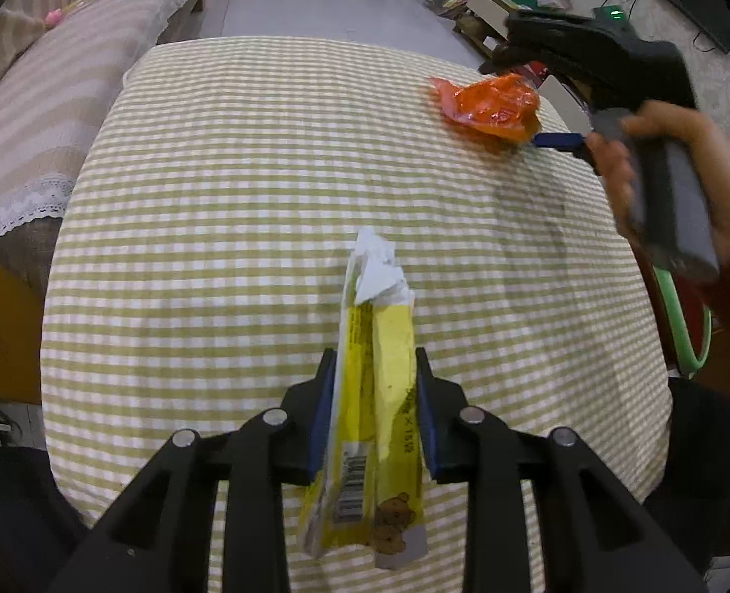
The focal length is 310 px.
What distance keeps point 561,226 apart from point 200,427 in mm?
299

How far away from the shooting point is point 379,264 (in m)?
0.127

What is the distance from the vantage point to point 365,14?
119.9 centimetres

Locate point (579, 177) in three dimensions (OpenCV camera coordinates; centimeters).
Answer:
(24.8, -13.6, 27.8)

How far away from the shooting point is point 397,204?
190 millimetres

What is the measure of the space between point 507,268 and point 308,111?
0.605ft

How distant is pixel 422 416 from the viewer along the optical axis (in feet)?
0.294

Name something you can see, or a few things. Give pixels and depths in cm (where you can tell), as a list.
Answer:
- yellow wrapper [380,346]: 11.0 cm
- orange bag [490,106]: 21.9 cm
- green-rimmed bin [682,325]

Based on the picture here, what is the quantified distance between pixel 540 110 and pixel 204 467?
47.3cm

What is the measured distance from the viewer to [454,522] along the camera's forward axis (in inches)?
5.22

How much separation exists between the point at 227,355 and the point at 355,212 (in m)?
0.108

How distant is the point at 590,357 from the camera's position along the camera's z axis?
0.633 ft

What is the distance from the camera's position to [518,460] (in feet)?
0.209

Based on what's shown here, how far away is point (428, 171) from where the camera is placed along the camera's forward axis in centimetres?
20.7

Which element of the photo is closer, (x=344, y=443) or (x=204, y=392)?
(x=344, y=443)

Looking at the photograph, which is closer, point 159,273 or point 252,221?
point 159,273

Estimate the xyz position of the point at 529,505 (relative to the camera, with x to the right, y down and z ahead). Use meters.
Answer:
(0.098, 0.130, 0.138)
